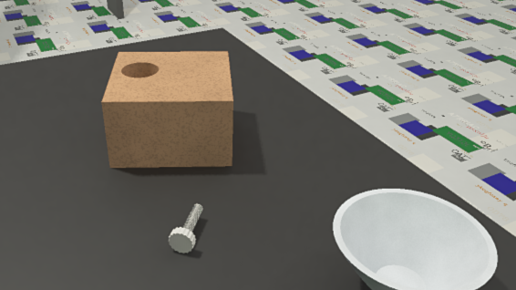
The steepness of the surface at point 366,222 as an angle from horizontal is 56 degrees.
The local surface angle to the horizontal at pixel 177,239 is 90 degrees.
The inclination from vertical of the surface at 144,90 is 90 degrees.
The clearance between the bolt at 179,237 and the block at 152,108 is 0.07 m.
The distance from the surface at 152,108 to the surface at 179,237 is 0.12 m.
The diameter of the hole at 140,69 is 0.04 m.
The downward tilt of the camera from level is 32 degrees.
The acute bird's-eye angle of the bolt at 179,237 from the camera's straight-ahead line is 11 degrees.
